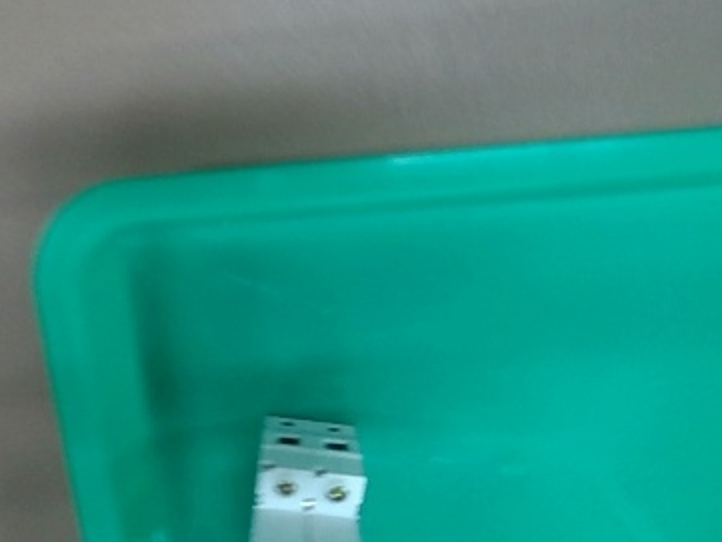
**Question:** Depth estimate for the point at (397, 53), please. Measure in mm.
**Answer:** 269mm

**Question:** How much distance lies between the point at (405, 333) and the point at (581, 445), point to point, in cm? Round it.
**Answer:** 9cm

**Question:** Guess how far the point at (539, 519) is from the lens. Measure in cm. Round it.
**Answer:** 32cm

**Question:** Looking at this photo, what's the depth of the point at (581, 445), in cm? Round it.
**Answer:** 31cm

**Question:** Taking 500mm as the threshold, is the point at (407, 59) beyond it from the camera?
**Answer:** no

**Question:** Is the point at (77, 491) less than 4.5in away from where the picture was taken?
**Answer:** no

